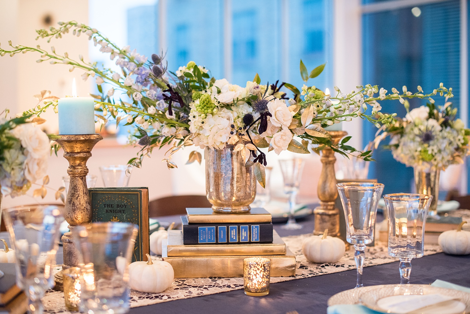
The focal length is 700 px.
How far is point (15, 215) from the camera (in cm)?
121.4
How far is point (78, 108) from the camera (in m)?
1.416
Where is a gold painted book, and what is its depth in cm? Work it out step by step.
Pixel: (227, 265)
Edge pixels: (163, 260), (295, 264)
Apparent size = √((295 - 163)² + (264 - 260)²) = 132 px
Real size ≈ 28.1 cm
Depth = focal length · real size / apparent size = 700 · 28.1 / 132 = 149.0 cm
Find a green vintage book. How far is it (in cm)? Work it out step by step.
Pixel: (124, 212)
Edge pixels: (102, 187), (149, 252)
Apparent size = √((149 - 102)² + (252 - 187)²) = 80 px
Real size ≈ 17.0 cm
Depth = focal length · real size / apparent size = 700 · 17.0 / 80 = 148.8 cm
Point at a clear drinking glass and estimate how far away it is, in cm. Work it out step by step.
Pixel: (359, 217)
Edge pixels: (359, 183), (359, 286)
Apparent size = 286 - 183 = 103 px
Real size ≈ 20.6 cm
Depth = focal length · real size / apparent size = 700 · 20.6 / 103 = 140.0 cm
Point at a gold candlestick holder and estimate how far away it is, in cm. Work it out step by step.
Pixel: (75, 193)
Edge pixels: (61, 290), (81, 135)
Apparent size = √((81 - 61)² + (290 - 135)²) = 156 px
Real size ≈ 31.7 cm
Depth = focal length · real size / apparent size = 700 · 31.7 / 156 = 142.2 cm
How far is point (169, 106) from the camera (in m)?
1.509
